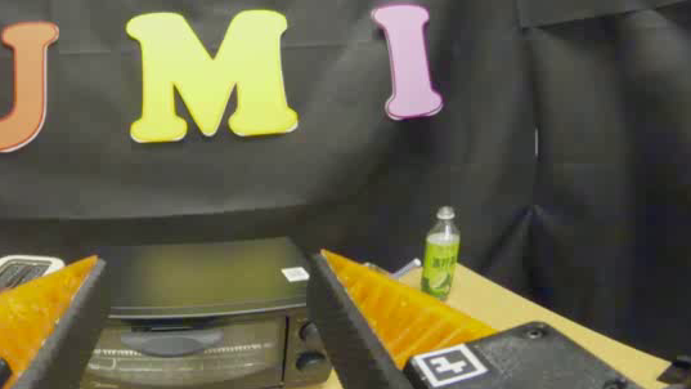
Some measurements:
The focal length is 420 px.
Input: Can you tell me whether the green label at (440, 256) or the black toaster oven at (203, 318) is closer to the camera?
Output: the black toaster oven
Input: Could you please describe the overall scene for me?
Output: Two orange and black gripper fingers reach in from the bottom of the view toward a light-colored table holding a dark toaster oven and a bottle with a green label. Behind the table hangs a black curtain decorated with large orange, yellow and purple letters.
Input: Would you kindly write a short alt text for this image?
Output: A gripper with orange fingers faces a table with an oven and a bottle, in front of a black curtain with colorful letters.
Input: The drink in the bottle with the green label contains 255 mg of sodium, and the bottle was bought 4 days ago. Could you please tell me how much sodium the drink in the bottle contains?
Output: 255 mg of sodium.
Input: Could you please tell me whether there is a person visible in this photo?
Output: No, there is no person visible in the photo.
Input: I want to know how far the spot at (367, 375) is from the camera.
Output: ~0.099 m
